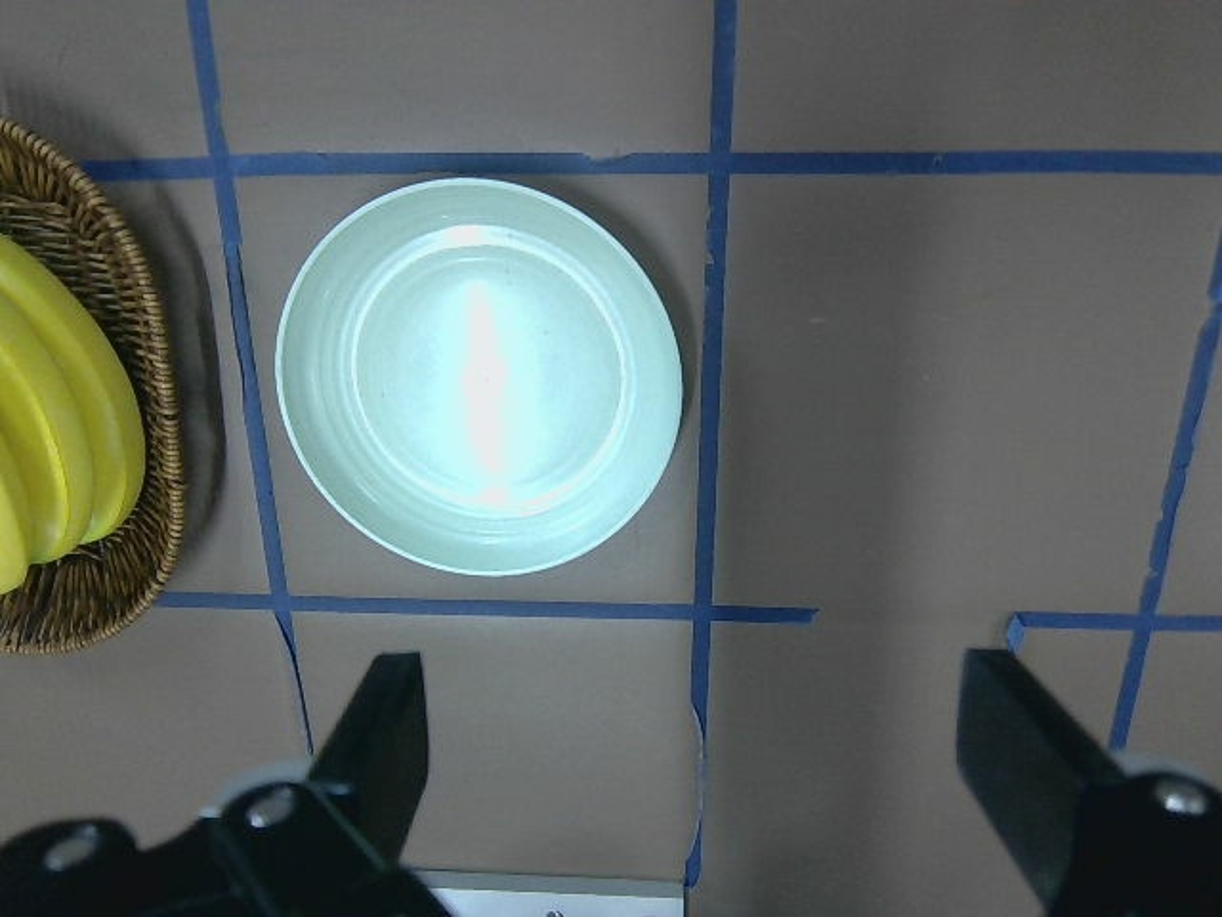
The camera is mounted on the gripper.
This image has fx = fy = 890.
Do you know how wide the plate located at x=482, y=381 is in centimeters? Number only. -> 19.6
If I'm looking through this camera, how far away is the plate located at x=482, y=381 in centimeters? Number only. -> 44.7
